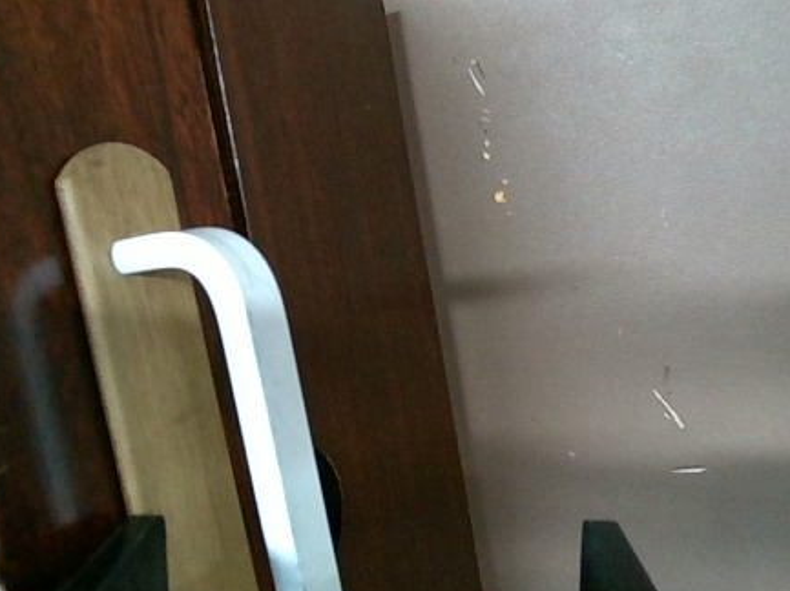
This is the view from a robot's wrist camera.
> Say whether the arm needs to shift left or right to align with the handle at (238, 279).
left
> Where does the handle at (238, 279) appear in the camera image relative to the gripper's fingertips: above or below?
above
